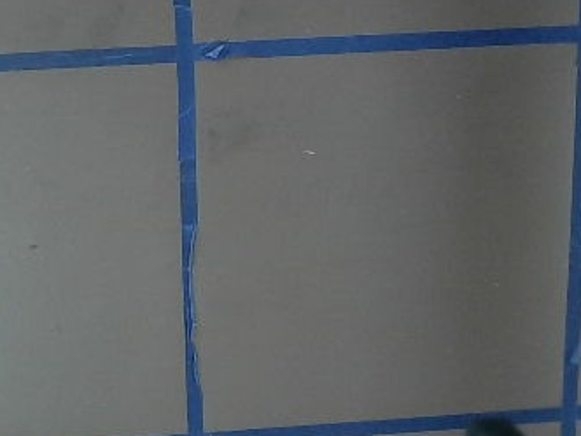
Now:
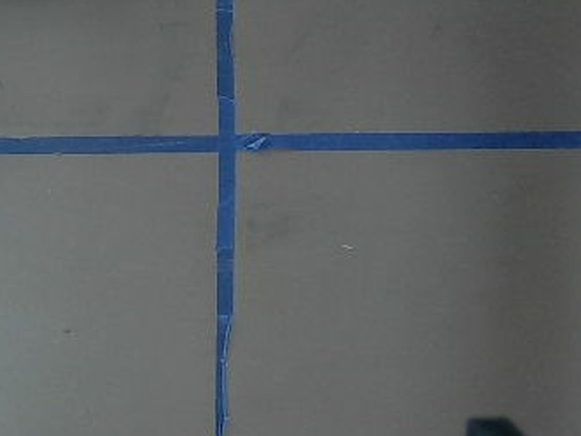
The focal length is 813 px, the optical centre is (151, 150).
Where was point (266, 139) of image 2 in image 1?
[225, 47]
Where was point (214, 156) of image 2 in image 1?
[172, 67]
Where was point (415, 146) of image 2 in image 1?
[376, 48]
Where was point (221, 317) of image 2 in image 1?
[186, 227]
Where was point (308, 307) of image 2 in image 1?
[273, 213]
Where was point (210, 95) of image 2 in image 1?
[166, 4]
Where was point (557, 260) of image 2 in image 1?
[520, 157]
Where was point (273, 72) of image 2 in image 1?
out of view
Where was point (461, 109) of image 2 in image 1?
[422, 8]
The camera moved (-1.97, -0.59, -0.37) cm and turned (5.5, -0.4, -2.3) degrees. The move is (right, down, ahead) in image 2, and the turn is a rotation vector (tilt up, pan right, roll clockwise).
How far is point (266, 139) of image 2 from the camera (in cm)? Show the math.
In image 1: (225, 47)
Lens distortion: small
Without the rotation = (225, 47) rotated by (-5.5, 0.4, 2.3) degrees = (233, 129)
Shift in x = 233 - 266 = -33 px
Pixels from centre = 233 - 151 = 82 px
Depth = (focal length · move right - pixels from centre · move ahead) / shift = (813 · (-1.97) - 82 · (-0.37)) / (-33) = (-1601.61 - (-30.34)) / (-33) = -1571.27 / (-33) = 47.6 cm
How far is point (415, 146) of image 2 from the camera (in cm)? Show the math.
In image 1: (376, 48)
Lens distortion: small
Without the rotation = (376, 48) rotated by (-5.5, 0.4, 2.3) degrees = (383, 136)
Shift in x = 383 - 415 = -32 px
Pixels from centre = 383 - 151 = 232 px
Depth = (focal length · move right - pixels from centre · move ahead) / shift = (813 · (-1.97) - 232 · (-0.37)) / (-32) = (-1601.61 - (-85.84)) / (-32) = -1515.77 / (-32) = 47.4 cm
